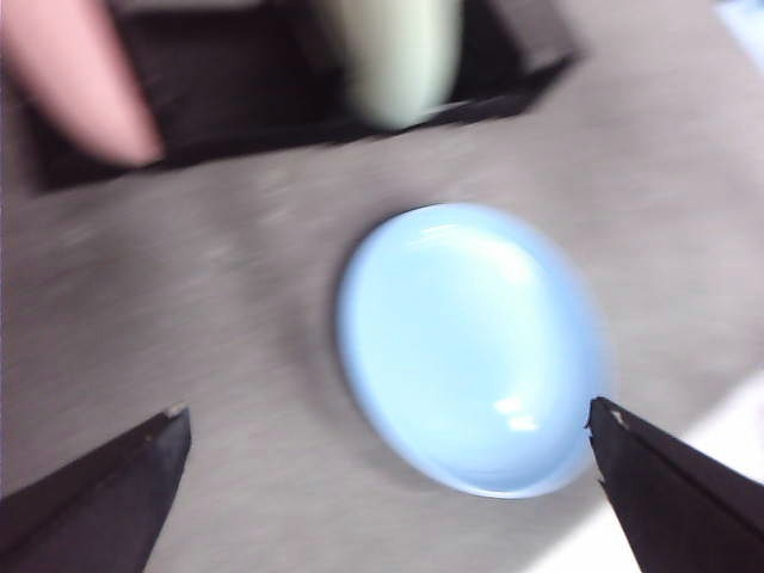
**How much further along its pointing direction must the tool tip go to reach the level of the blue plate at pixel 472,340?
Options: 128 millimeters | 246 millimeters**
246 millimeters

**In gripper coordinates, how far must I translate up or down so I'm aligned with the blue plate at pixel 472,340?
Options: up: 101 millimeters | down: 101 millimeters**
down: 101 millimeters

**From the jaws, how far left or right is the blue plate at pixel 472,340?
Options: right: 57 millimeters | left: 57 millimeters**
right: 57 millimeters

